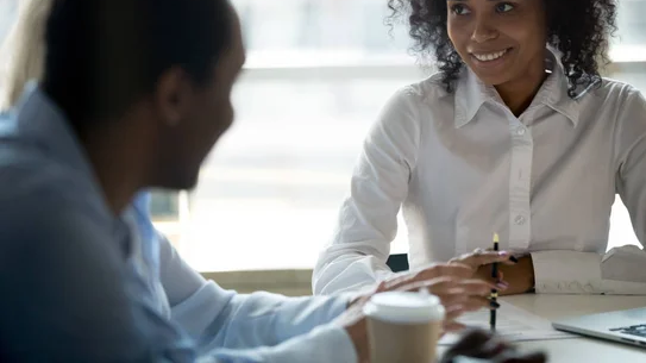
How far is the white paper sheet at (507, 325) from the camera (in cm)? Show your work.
Endpoints: (438, 343), (576, 336)
Real span ≈ 15.2 cm
Span in pixels = sqrt((576 - 438)^2 + (343 - 336)^2) = 138 px
Focal length ≈ 1860 px
Distance = focal length * real span / span in pixels = 1860 * 15.2 / 138 = 204.9 cm
